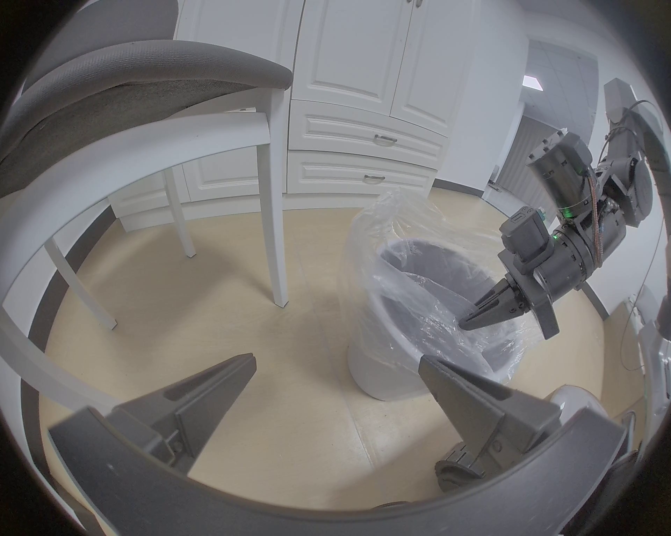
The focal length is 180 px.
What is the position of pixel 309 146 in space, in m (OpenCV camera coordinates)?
(-0.099, -0.463, 0.601)

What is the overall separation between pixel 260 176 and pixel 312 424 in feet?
1.338

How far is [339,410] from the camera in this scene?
0.279 m

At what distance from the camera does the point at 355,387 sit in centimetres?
31.2

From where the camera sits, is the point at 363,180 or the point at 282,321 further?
the point at 363,180

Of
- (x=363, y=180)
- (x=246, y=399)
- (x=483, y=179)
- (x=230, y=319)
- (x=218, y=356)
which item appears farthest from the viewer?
(x=483, y=179)

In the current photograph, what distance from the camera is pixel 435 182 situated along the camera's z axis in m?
1.547

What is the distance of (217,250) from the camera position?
531 mm

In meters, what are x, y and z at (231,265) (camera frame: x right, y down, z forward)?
(-0.311, -0.012, 0.496)

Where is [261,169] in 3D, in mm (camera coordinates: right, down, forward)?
(-101, -136, 216)

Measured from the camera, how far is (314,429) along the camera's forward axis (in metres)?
0.249

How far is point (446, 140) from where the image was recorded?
0.706 meters

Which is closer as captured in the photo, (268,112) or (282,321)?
(268,112)

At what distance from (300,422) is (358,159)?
2.870 ft

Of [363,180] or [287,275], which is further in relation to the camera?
[363,180]

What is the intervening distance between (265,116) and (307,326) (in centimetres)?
38.8

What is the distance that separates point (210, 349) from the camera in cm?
31.7

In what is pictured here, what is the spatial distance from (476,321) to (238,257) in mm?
590

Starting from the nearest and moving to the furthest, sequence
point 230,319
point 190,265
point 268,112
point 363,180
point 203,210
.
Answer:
point 268,112 → point 230,319 → point 190,265 → point 203,210 → point 363,180

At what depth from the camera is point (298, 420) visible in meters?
0.256

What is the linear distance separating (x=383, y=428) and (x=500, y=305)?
29.5 cm

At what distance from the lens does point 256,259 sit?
20.86 inches

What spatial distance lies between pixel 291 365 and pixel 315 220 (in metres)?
0.579
